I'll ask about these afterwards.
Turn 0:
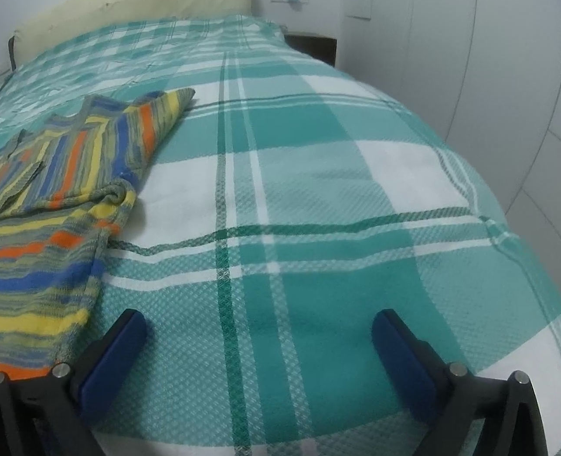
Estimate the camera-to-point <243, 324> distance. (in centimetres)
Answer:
Depth: 9.5 cm.
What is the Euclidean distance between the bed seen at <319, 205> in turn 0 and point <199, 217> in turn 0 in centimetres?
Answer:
Straight line: 6.3 cm.
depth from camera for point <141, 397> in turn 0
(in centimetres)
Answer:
7.1 cm or so.
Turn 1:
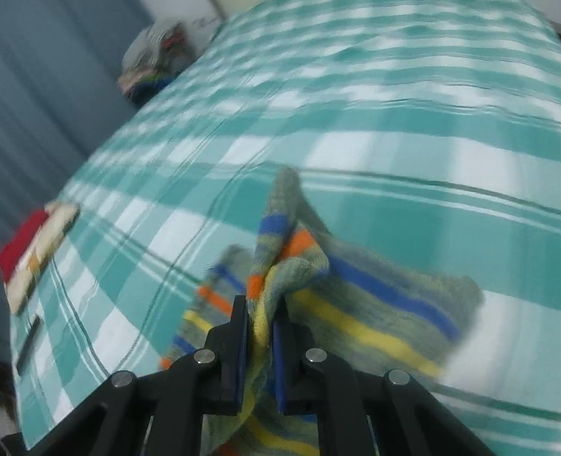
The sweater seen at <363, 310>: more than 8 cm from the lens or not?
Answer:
yep
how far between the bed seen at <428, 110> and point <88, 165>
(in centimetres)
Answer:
Around 118.4 cm, point to point.
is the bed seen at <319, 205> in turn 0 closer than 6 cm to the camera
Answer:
nope
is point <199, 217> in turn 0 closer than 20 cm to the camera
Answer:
yep
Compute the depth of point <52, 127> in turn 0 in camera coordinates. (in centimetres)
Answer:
I'd estimate 22.3 cm.
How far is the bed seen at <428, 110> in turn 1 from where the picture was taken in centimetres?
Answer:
29.2 cm, roughly.
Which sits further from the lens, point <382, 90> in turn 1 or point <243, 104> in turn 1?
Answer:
Point <243, 104> in turn 1 is the farther one.
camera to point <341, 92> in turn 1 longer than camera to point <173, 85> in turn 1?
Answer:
nope
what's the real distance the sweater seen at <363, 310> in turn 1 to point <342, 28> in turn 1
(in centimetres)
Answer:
Just about 97.7 cm.
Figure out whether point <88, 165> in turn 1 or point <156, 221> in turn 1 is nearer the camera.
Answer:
Point <156, 221> in turn 1, it seems.
